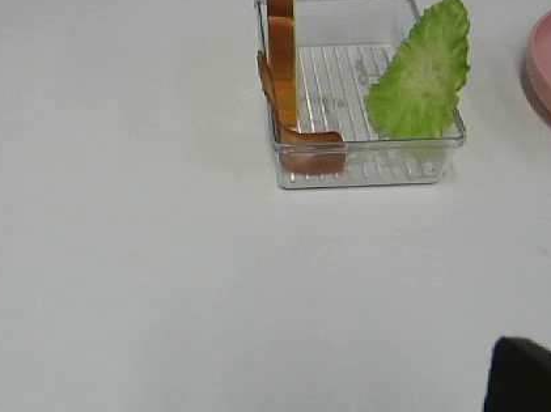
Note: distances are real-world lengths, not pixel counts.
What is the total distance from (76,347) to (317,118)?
26.6 centimetres

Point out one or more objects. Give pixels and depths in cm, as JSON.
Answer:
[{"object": "lettuce", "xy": [420, 69], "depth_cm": 52.2}]

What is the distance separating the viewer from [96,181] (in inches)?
18.82

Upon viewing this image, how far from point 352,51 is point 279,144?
0.614 ft

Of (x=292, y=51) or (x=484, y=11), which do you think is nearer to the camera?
(x=292, y=51)

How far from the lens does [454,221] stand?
1.538ft

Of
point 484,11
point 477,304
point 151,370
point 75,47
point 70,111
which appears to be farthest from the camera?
point 484,11

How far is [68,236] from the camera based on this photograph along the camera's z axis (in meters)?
0.44

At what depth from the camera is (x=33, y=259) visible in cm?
42.8

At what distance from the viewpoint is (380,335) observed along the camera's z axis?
1.325ft

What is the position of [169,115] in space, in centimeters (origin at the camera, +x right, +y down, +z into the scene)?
(-8.7, -7.5, 52.9)

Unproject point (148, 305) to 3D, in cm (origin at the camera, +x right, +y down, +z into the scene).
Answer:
(-8.2, 6.4, 40.9)

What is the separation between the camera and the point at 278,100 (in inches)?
17.87

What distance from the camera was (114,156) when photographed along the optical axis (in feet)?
1.63

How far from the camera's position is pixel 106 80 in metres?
0.56

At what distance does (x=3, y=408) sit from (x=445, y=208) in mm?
322

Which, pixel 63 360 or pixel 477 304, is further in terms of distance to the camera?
pixel 477 304

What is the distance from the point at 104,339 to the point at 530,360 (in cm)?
32.4
